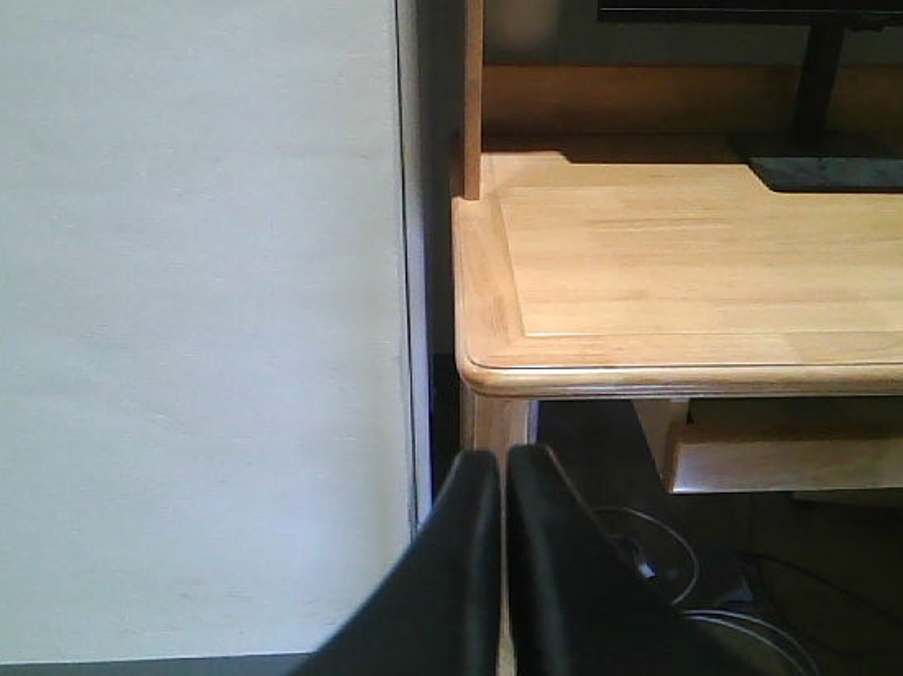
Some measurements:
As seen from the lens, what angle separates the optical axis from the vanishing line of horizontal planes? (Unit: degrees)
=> 32°
